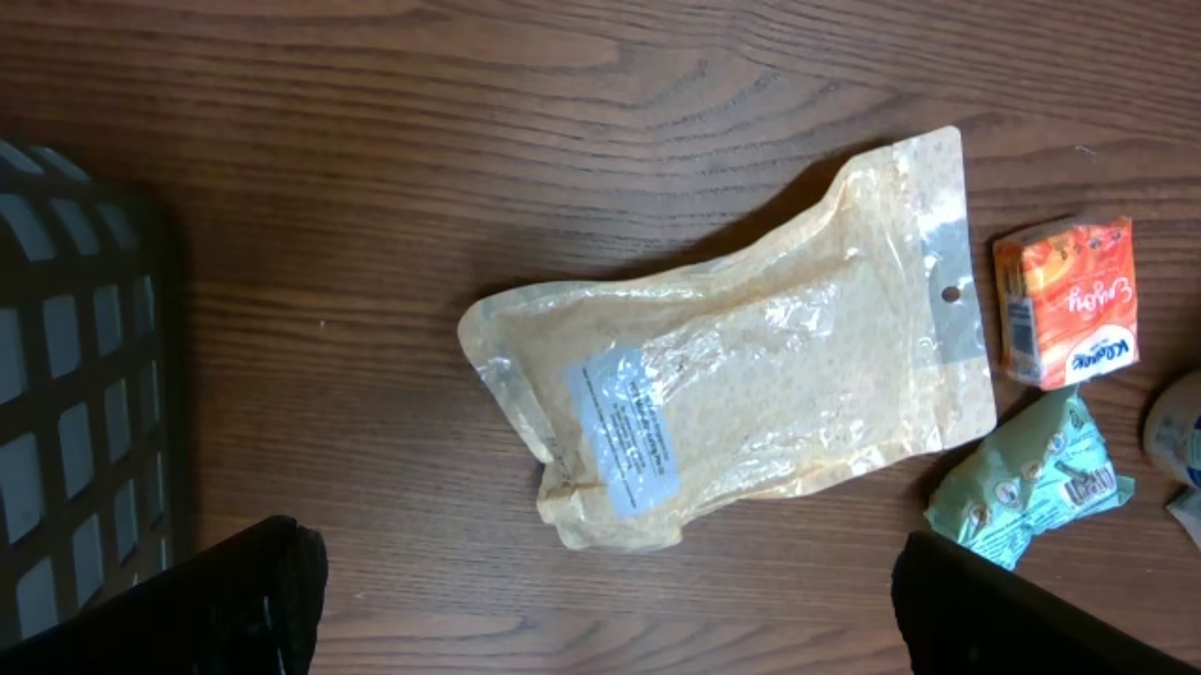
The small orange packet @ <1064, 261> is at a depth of 28 centimeters.
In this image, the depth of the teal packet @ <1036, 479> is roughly 29 centimeters.
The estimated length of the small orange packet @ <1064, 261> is 8 centimeters.
